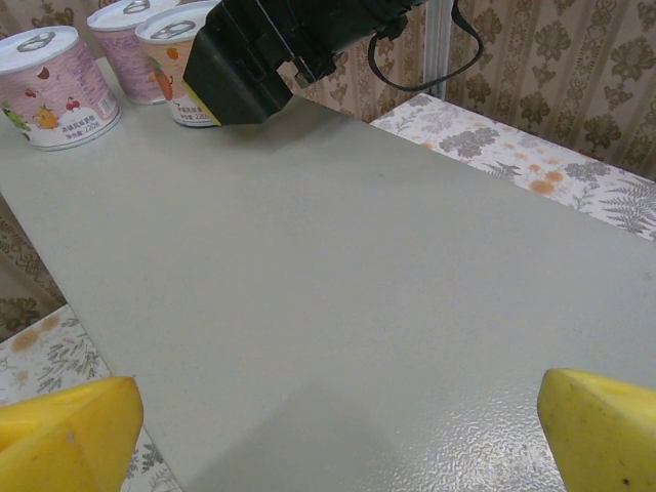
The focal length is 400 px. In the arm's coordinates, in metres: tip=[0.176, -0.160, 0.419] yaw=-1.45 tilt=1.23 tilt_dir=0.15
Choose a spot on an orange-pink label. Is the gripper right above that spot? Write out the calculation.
Orange-pink label: at (169, 56)
Going straight down, the gripper lands at: (357, 465)
Error right in the image ~ -0.104 m
Error up in the image ~ 0.224 m
Image right, in the arm's axes = (cos(yaw), sin(yaw)) = (cos(-1.45), sin(-1.45)) = (0.121, -0.993)
Image up, in the arm's axes = (-sin(yaw), cos(yaw)) = (0.993, 0.121)
Move = error right * image right + error up * image up = -0.104 * (0.121, -0.993) + 0.224 * (0.993, 0.121) = (0.210, 0.130) m
Target = tip + move = (0.176, -0.160) + (0.210, 0.130) = (0.386, -0.030) m
Length of the move = sqrt(0.210**2 + 0.130**2) = 0.247 m
Lined up (within 0.02 m)? 0.247 >= 0.02, so no
